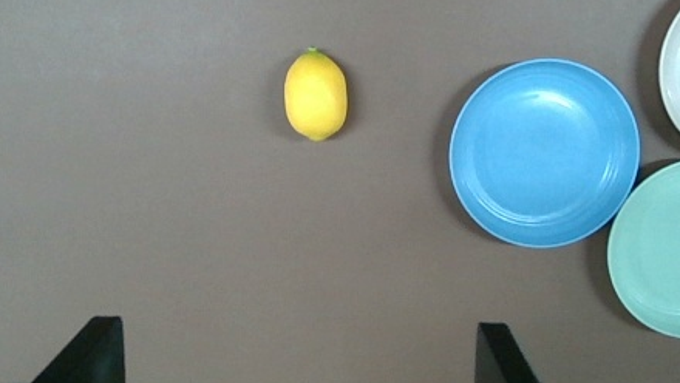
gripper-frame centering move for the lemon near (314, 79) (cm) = left: 1.4 and up: 7.0
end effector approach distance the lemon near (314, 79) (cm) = 42.2
